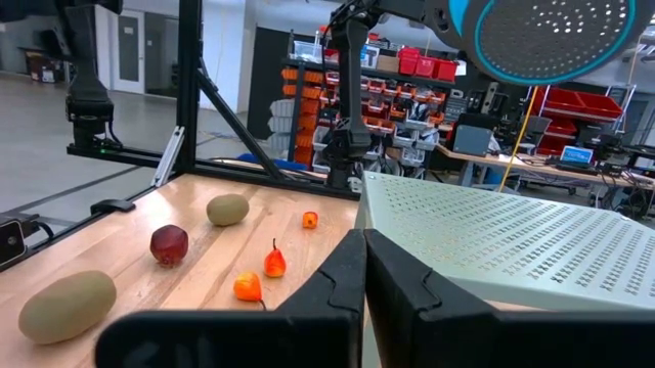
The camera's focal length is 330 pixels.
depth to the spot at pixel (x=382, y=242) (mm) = 92
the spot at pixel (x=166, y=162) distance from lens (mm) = 698
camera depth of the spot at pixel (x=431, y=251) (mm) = 225
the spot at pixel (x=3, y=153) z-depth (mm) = 2964
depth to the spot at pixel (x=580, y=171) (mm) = 2420
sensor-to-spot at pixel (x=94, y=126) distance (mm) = 757
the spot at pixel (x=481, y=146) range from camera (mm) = 2353
